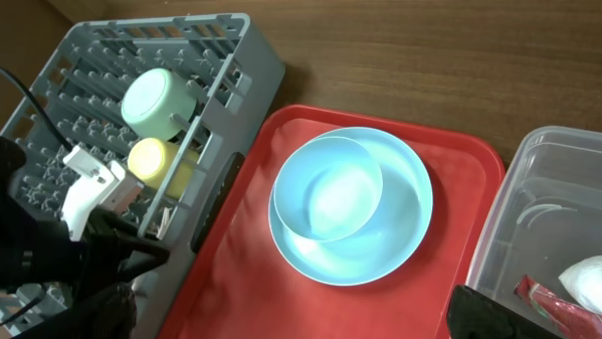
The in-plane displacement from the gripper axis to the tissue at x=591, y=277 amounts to 22.6cm to the right and 9.7cm down.
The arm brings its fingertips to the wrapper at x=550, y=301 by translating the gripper 20.6cm to the right, 12.4cm down and 12.5cm forward.
